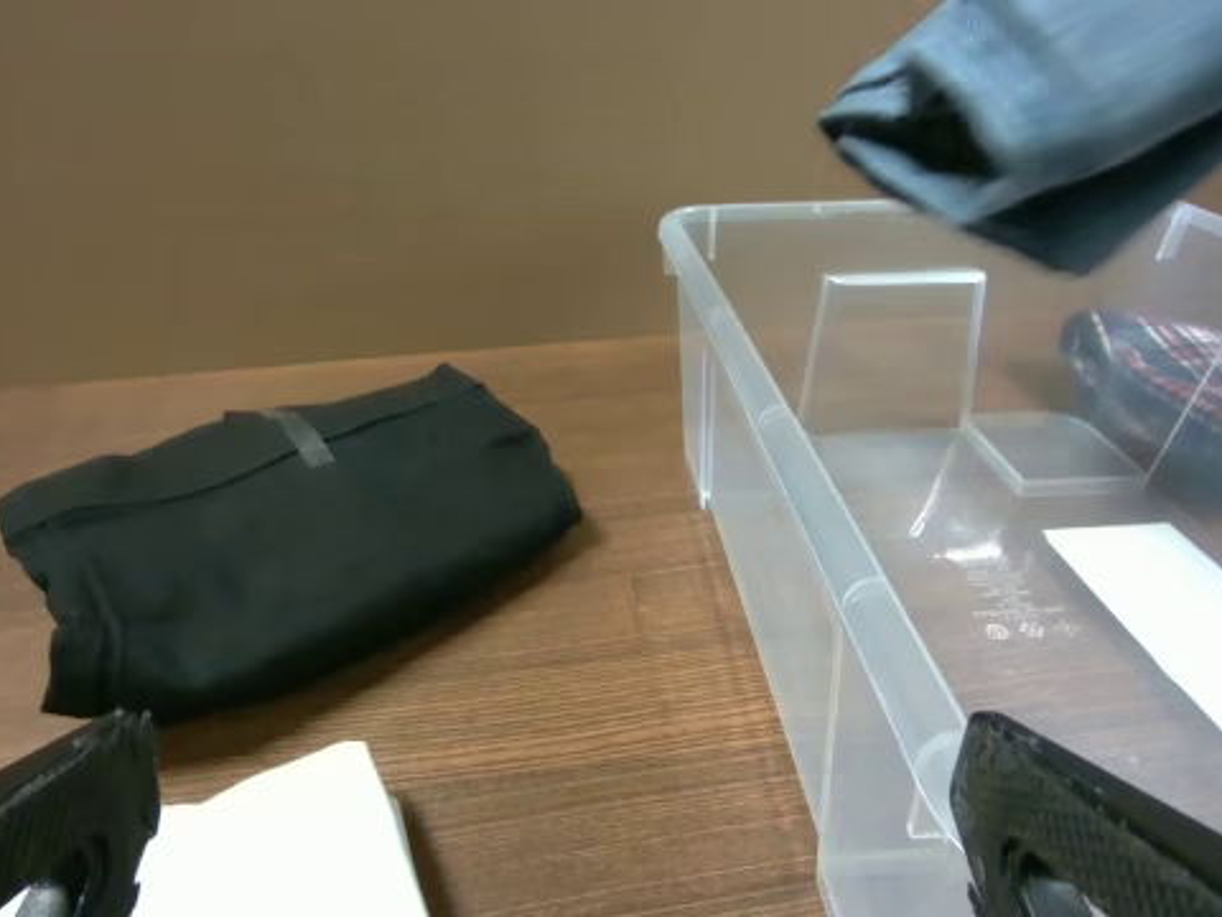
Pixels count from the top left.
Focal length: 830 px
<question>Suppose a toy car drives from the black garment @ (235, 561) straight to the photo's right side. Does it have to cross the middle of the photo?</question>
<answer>yes</answer>
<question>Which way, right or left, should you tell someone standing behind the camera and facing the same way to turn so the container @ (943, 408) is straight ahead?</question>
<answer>right</answer>
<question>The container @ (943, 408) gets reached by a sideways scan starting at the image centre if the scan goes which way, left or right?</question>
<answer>right</answer>
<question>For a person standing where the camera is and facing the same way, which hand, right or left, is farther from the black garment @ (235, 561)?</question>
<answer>right</answer>
